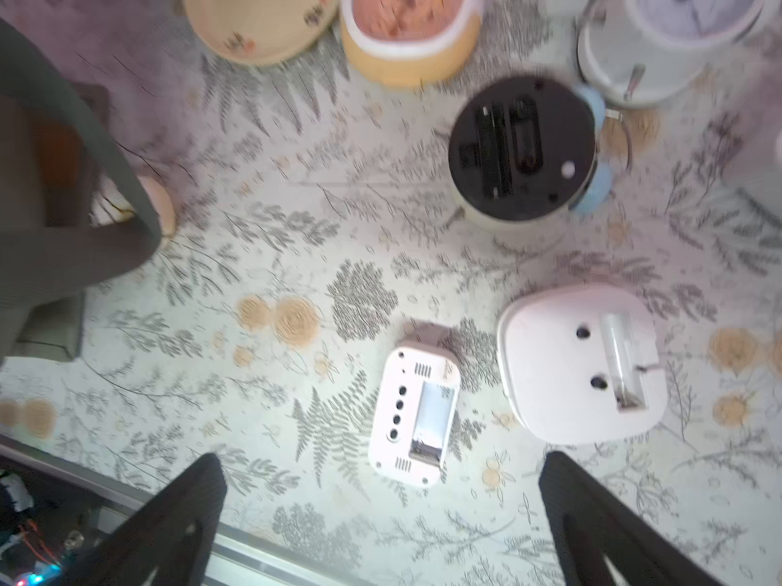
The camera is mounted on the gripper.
If the slim white clock near (414, 416) slides left in the image, does the sideways gap between it and the square white clock near (579, 364) get smaller?
Answer:
No
If the robot kept only the right half of the image, would the black-backed clock near (520, 153) still be visible?
Answer:
Yes
